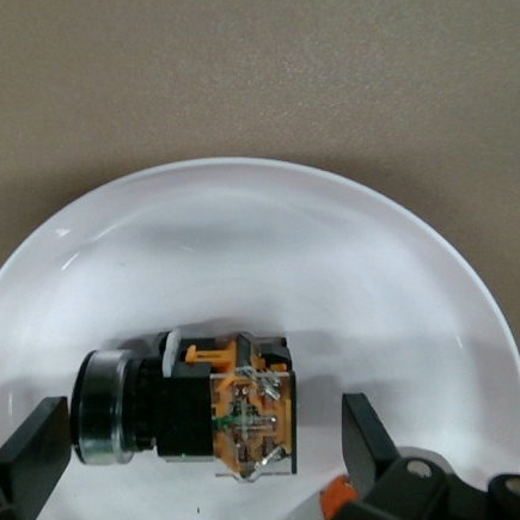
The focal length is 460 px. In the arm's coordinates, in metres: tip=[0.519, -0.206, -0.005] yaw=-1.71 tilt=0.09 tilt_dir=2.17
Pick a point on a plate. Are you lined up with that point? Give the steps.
Plate: pixel (218, 245)
Going straight down, the gripper lands at: (205, 403)
Error right in the image ≈ 0.006 m
Error up in the image ≈ 0.057 m
Image right, in the arm's axes = (cos(yaw), sin(yaw)) = (cos(-1.71), sin(-1.71)) = (-0.139, -0.990)
Image up, in the arm's axes = (-sin(yaw), cos(yaw)) = (0.990, -0.139)
Move = error right × image right + error up × image up = 0.006 × (-0.139, -0.990) + 0.057 × (0.990, -0.139) = (0.056, -0.014) m
New position = tip + move = (0.519, -0.206) + (0.056, -0.014) = (0.575, -0.220) m
Length of the move = √(0.056² + (-0.014)²) = 0.058 m
Lined up (within 0.02 m)? 0.058 ≥ 0.02, so no
